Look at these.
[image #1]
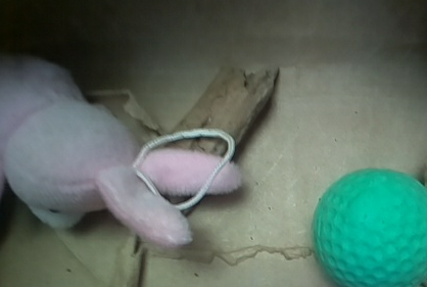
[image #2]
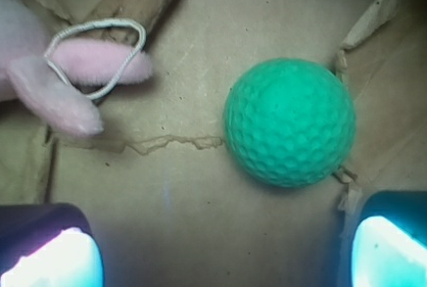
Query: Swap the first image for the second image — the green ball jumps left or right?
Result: left
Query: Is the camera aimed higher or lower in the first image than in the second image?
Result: higher
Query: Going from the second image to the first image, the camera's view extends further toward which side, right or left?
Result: left
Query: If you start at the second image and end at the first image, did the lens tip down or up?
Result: up
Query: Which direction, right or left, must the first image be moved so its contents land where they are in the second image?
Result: left
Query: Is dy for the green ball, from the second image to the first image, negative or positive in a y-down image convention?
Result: positive
